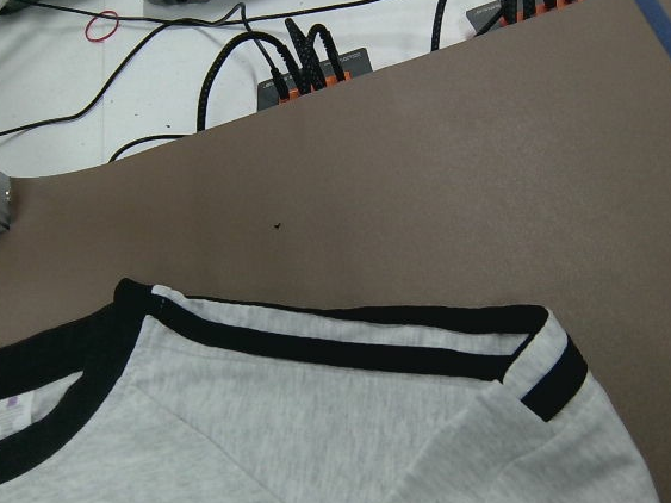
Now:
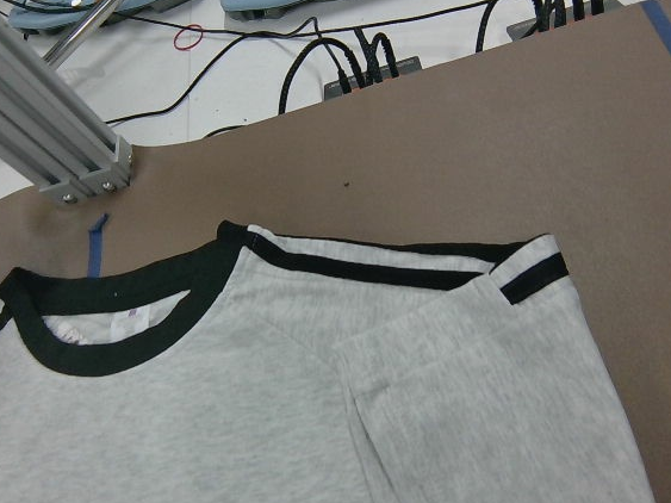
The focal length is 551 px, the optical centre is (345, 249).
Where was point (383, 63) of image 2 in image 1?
[324, 58]
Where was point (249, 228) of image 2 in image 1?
[154, 289]
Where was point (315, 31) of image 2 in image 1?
[243, 20]
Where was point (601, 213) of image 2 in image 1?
[594, 265]
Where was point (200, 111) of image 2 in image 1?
[117, 116]
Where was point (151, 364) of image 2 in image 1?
[34, 474]
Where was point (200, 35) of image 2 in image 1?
[116, 23]
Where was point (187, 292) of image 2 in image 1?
[79, 375]
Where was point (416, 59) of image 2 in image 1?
[363, 51]
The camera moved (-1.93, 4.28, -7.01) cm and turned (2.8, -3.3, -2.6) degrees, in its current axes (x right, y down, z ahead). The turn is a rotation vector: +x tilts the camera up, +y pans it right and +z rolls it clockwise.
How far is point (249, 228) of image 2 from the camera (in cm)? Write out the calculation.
Same point in image 1: (154, 289)
Lens distortion: small
Without the rotation = (154, 289) rotated by (-2.8, 3.3, 2.6) degrees = (186, 307)
Parallax in y = 307 − 228 = 79 px
Pixels from centre = 307 − 249 = 58 px
Depth = (focal length × move down − pixels from centre × move ahead) ÷ parallax = (551 × 4.28 − 58 × (-7.01)) ÷ 79 = (2358.28 − (-406.58)) ÷ 79 = 2764.86 ÷ 79 = 35.0 cm
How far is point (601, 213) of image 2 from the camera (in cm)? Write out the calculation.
Same point in image 1: (594, 265)
Lens distortion: small
Without the rotation = (594, 265) rotated by (-2.8, 3.3, 2.6) degrees = (633, 305)
Parallax in y = 305 − 213 = 92 px
Pixels from centre = 305 − 249 = 56 px
Depth = (focal length × move down − pixels from centre × move ahead) ÷ parallax = (551 × 4.28 − 56 × (-7.01)) ÷ 92 = (2358.28 − (-392.56)) ÷ 92 = 2750.84 ÷ 92 = 29.9 cm
